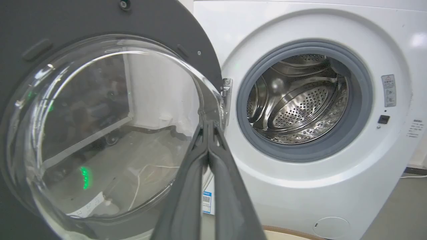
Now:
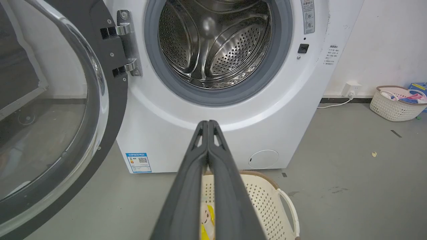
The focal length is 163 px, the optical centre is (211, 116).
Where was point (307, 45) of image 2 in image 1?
[387, 117]
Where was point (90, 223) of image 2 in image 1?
out of view
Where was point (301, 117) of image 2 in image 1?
[380, 187]
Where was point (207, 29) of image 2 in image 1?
[275, 87]
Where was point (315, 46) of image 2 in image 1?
[397, 119]
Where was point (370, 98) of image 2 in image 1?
out of view
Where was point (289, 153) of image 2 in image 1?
[362, 226]
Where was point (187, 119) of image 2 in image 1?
[257, 168]
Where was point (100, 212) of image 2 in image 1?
out of view
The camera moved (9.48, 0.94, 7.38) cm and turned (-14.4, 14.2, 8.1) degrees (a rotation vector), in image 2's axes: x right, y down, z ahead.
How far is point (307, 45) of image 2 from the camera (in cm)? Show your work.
In image 1: (387, 117)
Lens distortion: too large to triangulate
Estimated depth: about 38.3 cm
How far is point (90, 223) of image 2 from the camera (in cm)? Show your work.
In image 1: out of view, so can't triangulate
Estimated depth: about 48.9 cm
